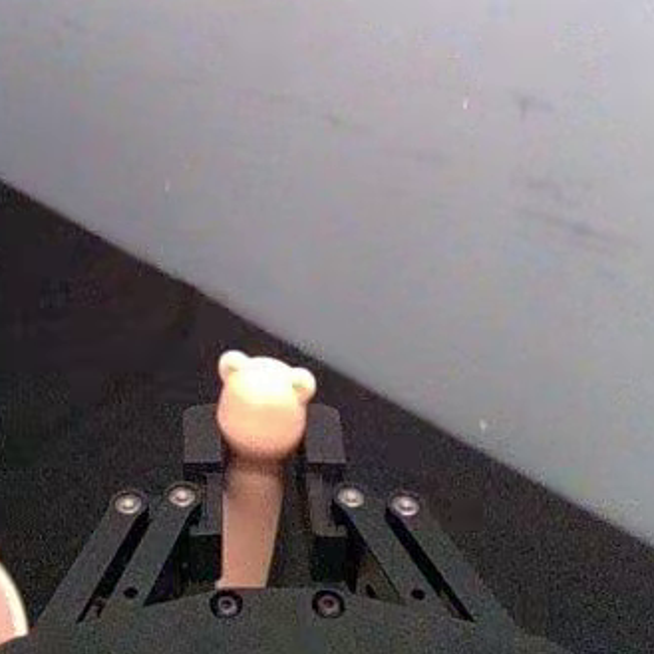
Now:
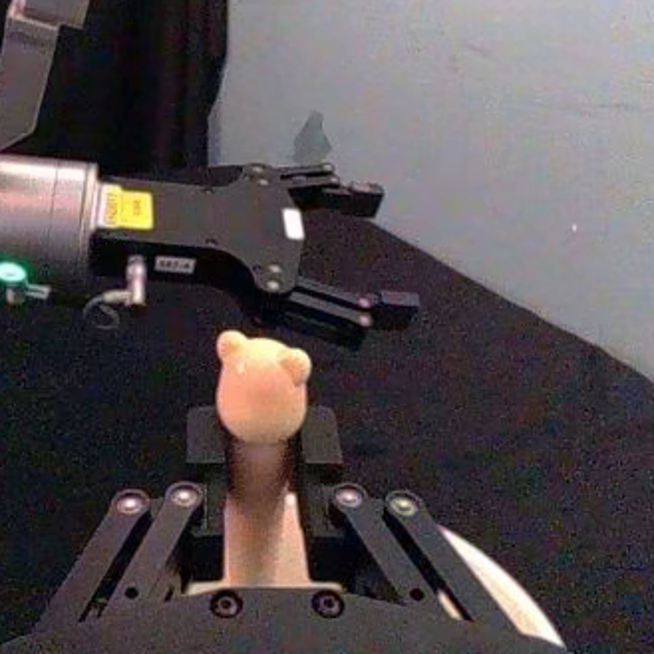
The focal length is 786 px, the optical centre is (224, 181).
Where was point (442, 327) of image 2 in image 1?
[60, 293]
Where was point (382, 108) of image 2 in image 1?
[7, 80]
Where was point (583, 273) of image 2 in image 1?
[177, 225]
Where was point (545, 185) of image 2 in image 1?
[140, 150]
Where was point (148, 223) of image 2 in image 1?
out of view
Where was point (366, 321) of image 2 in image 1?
out of view
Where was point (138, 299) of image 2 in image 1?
out of view
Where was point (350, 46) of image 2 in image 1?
out of view
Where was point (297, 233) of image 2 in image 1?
out of view
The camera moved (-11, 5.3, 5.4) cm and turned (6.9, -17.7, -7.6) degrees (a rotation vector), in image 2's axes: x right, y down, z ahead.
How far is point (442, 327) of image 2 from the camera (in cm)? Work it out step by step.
Match in image 1: (60, 293)
Lens distortion: small
With the camera's turn undone = (60, 293) rotated by (-6.9, 17.7, 7.6) degrees = (284, 382)
Parallax in x = 284 − 442 = -158 px
Pixels from centre = 284 − 224 = 60 px
Depth = (focal length × move right − pixels from centre × move ahead) ÷ parallax = (786 × (-11) − 60 × 5.4) ÷ (-158) = (-8646 − 324) ÷ (-158) = -8970 ÷ (-158) = 56.8 cm
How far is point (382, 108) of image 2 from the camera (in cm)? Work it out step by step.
Match in image 1: (7, 80)
Lens distortion: small
With the camera's turn undone = (7, 80) rotated by (-6.9, 17.7, 7.6) degrees = (264, 167)
Parallax in x = 264 − 382 = -118 px
Pixels from centre = 264 − 224 = 40 px
Depth = (focal length × move right − pixels from centre × move ahead) ÷ parallax = (786 × (-11) − 40 × 5.4) ÷ (-118) = (-8646 − 216) ÷ (-118) = -8862 ÷ (-118) = 75.1 cm
